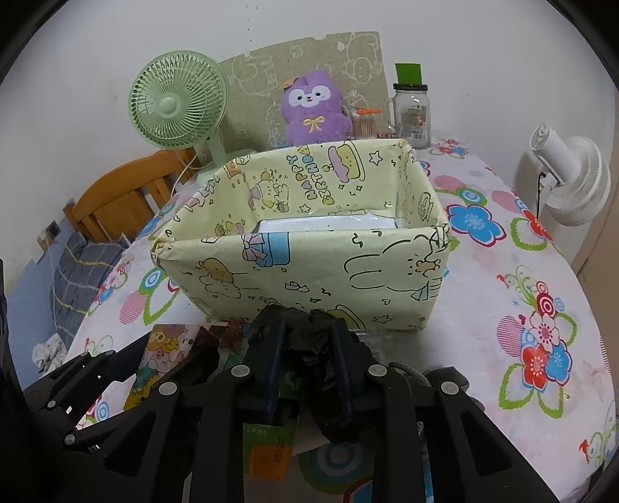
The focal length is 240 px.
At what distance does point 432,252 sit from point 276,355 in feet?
0.282

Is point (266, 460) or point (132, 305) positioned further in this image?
point (132, 305)

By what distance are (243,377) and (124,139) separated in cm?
90.1

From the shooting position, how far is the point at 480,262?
195 mm

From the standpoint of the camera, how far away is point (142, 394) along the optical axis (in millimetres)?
101

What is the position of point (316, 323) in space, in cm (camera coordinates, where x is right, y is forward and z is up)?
(0.5, 12.7, -3.2)

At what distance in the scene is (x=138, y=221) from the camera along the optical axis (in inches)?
30.67

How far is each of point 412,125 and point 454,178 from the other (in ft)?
0.517

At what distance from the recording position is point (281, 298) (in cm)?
15.6

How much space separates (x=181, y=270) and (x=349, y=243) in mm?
115

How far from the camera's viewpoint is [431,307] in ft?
0.461

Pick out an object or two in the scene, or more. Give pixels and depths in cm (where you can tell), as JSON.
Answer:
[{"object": "white fan", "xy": [573, 174]}, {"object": "green packet", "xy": [267, 453], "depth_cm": 9.1}, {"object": "box", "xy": [310, 267], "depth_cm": 12.7}]

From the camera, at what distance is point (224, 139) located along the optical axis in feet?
1.901

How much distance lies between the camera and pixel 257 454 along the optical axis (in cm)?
9.0

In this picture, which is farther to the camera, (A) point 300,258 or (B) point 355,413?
(A) point 300,258

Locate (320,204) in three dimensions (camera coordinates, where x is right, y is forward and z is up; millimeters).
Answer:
(15, 262, 68)

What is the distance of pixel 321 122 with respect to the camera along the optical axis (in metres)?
0.420

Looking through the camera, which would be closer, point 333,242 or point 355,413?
point 355,413
